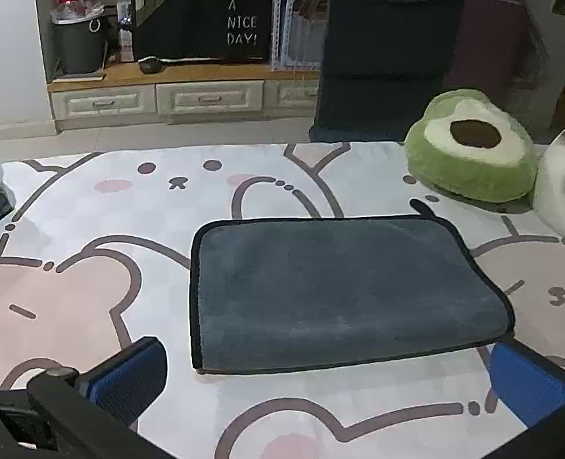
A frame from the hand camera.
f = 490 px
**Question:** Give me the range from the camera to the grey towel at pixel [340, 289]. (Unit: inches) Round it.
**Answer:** Estimated at 18 inches.

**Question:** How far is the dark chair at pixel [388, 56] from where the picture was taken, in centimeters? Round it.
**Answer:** Roughly 123 centimeters from the viewpoint.

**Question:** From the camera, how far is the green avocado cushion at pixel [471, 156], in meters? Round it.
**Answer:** 0.55 meters.

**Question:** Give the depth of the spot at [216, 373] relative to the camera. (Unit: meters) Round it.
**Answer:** I'd estimate 0.40 meters.

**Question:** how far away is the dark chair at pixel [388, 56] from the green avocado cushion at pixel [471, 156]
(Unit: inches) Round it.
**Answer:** Somewhere around 31 inches.

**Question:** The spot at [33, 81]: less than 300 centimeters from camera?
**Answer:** Yes.

